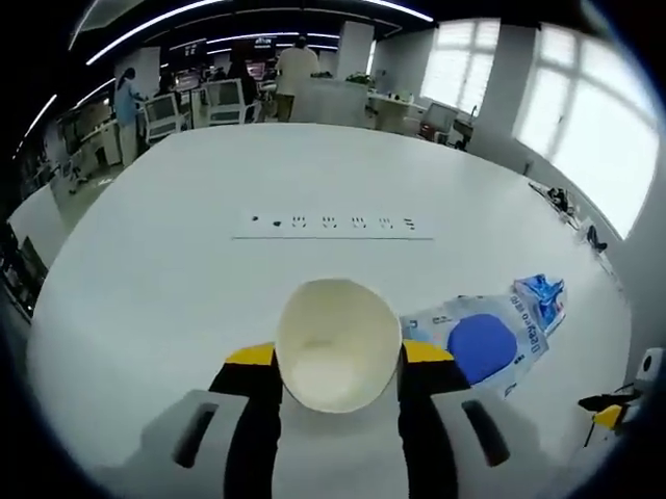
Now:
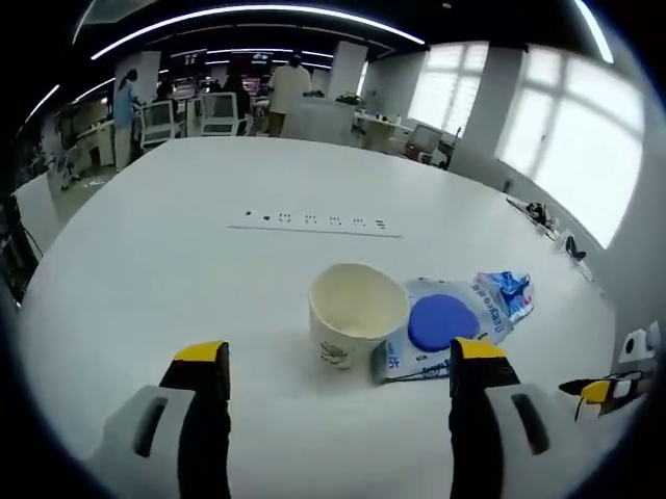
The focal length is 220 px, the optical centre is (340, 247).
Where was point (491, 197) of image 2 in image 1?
[515, 182]
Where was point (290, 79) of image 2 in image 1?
[297, 62]
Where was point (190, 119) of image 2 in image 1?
[196, 109]
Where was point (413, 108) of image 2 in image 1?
[425, 87]
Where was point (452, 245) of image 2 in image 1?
[485, 246]
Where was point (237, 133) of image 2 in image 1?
[245, 120]
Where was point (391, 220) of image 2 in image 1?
[419, 218]
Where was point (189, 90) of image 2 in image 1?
[192, 81]
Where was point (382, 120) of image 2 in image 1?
[394, 99]
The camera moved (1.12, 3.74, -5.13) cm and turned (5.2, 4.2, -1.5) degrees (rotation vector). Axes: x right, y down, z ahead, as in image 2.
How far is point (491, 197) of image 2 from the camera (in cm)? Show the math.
Same point in image 1: (515, 182)
Lens distortion: too large to triangulate
Estimated depth ≈ 87.5 cm
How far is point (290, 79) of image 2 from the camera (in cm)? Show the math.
Same point in image 1: (297, 62)
Lens distortion: too large to triangulate
Estimated depth ≈ 184.8 cm
